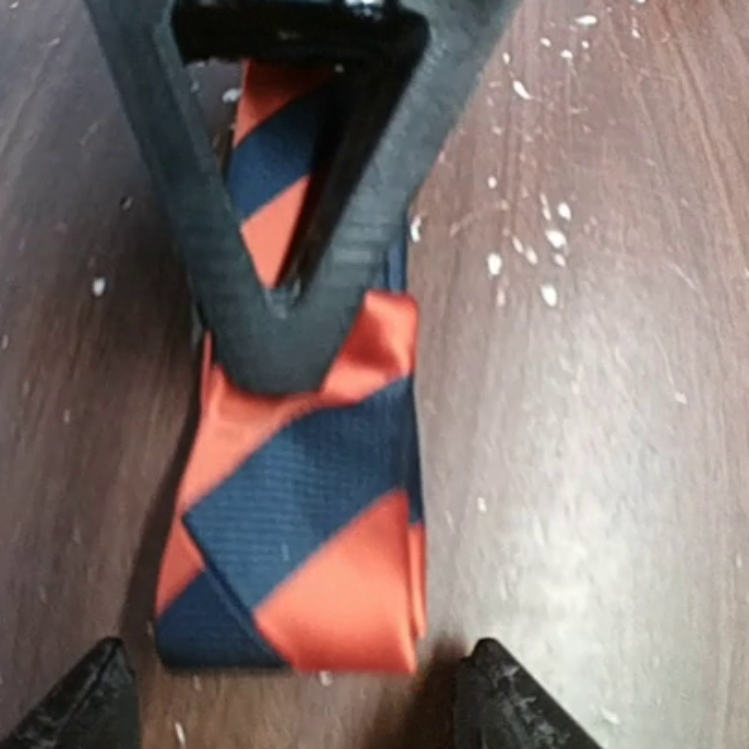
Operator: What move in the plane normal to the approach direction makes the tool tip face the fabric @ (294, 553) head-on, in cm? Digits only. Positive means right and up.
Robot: -0.1, 3.0
